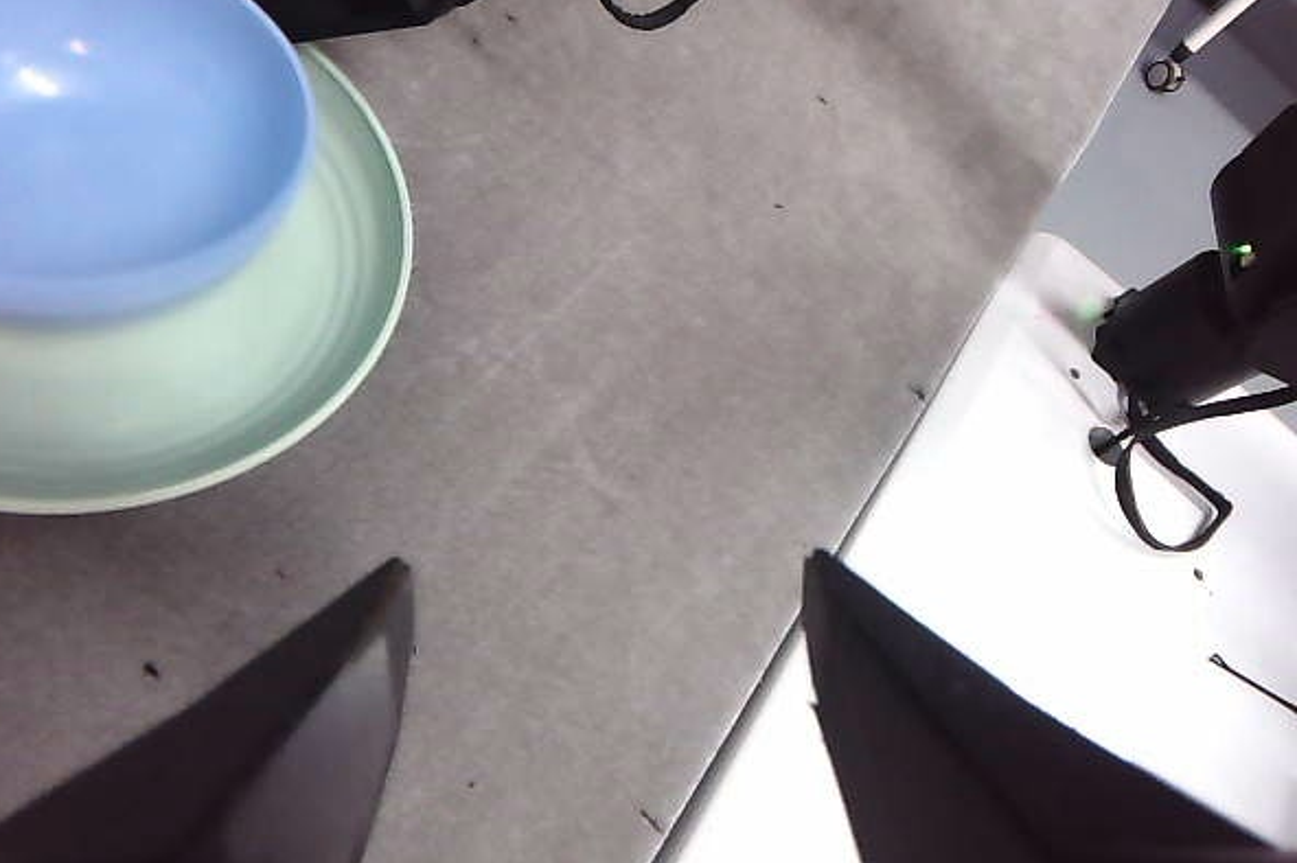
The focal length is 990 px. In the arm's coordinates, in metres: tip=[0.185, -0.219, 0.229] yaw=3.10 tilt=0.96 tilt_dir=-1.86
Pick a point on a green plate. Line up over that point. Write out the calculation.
Green plate: at (180, 410)
Where the gripper would land: (380, 804)
Gap right in the picture ~ -0.075 m
Gap up in the picture ~ 0.101 m
Picture right, in the arm's axes = (cos(yaw), sin(yaw)) = (cos(3.10), sin(3.10)) = (-0.999, 0.042)
Picture up, in the arm's axes = (-sin(yaw), cos(yaw)) = (-0.042, -0.999)
Move = gap right * picture right + gap up * picture up = -0.075 * (-0.999, 0.042) + 0.101 * (-0.042, -0.999) = (0.071, -0.104) m
Goal = tip + move = (0.185, -0.219) + (0.071, -0.104) = (0.256, -0.323) m
Distance to move = sqrt(0.071**2 + (-0.104)**2) = 0.126 m
Lined up already (within 0.02 m)? 0.126 >= 0.02, so no
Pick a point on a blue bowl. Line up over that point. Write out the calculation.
Blue bowl: at (84, 112)
Where the gripper would land: (380, 804)
Gap right in the picture ~ -0.120 m
Gap up in the picture ~ 0.182 m
Picture right, in the arm's axes = (cos(yaw), sin(yaw)) = (cos(3.10), sin(3.10)) = (-0.999, 0.042)
Picture up, in the arm's axes = (-sin(yaw), cos(yaw)) = (-0.042, -0.999)
Move = gap right * picture right + gap up * picture up = -0.120 * (-0.999, 0.042) + 0.182 * (-0.042, -0.999) = (0.112, -0.187) m
Goal = tip + move = (0.185, -0.219) + (0.112, -0.187) = (0.297, -0.406) m
Distance to move = sqrt(0.112**2 + (-0.187)**2) = 0.218 m
Lined up already (within 0.02 m)? 0.218 >= 0.02, so no
